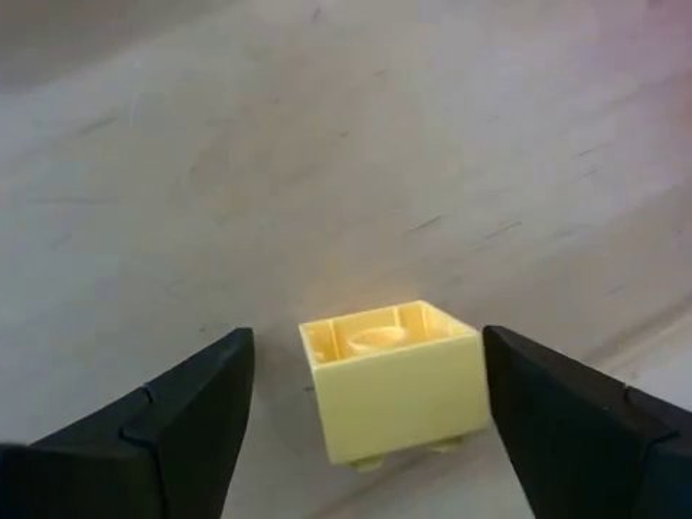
In reality, the yellow brick is 3.1 cm wide.
